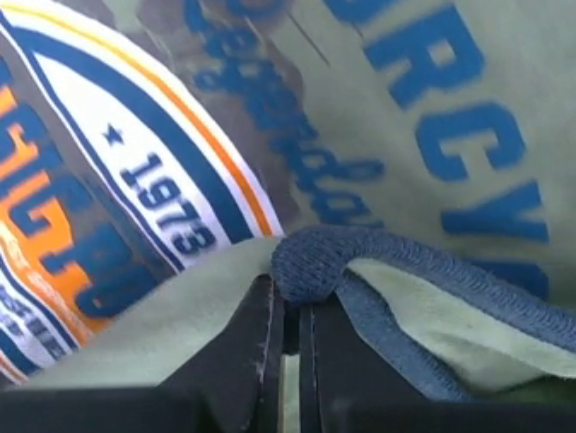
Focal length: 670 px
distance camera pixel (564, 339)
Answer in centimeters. 15
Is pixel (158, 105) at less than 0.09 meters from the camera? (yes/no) No
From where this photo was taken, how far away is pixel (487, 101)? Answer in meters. 0.16
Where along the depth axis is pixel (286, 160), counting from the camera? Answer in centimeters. 19
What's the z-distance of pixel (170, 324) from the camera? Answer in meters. 0.18
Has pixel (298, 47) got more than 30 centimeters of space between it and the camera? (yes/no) No
